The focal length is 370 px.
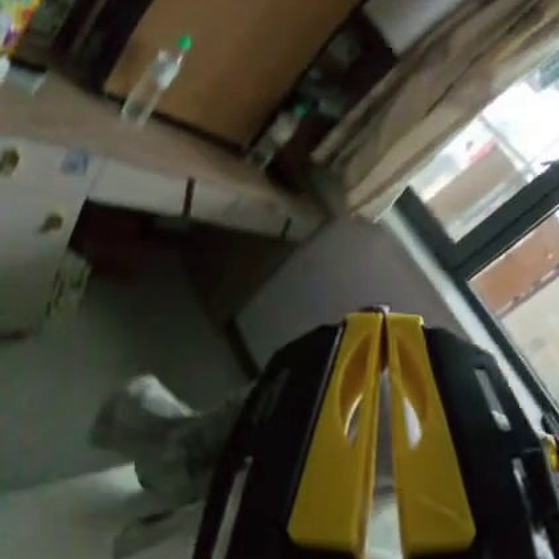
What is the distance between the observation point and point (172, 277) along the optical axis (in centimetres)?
233.0

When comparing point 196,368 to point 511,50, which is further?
point 196,368

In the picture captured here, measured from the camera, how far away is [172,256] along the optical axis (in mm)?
2444

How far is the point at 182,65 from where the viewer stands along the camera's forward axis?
114.0 cm

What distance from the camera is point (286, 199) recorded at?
161.4 centimetres

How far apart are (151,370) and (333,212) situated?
1.184 metres

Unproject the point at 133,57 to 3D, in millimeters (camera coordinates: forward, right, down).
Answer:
(1046, -499, -675)

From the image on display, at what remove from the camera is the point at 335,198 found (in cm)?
180.5

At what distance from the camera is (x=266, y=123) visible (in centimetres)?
151.5

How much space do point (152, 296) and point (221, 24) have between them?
147.1cm

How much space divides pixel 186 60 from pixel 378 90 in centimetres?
82.4

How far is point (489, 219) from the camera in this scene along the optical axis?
170.2 cm

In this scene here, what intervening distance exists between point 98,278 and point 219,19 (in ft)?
4.661

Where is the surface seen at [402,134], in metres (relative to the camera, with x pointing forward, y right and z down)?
(1.400, 0.465, -0.600)

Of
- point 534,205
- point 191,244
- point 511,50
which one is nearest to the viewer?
point 511,50

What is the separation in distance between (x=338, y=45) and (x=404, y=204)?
3.007 ft

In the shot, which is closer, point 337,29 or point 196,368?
point 337,29

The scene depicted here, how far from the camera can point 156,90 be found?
107.4 cm

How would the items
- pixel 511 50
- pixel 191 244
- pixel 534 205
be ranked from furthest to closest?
pixel 191 244 → pixel 534 205 → pixel 511 50

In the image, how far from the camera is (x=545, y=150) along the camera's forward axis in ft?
5.126

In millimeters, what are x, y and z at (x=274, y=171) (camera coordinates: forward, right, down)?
(1685, -37, -485)

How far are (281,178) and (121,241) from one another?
883 millimetres

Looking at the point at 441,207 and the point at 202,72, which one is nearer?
the point at 202,72
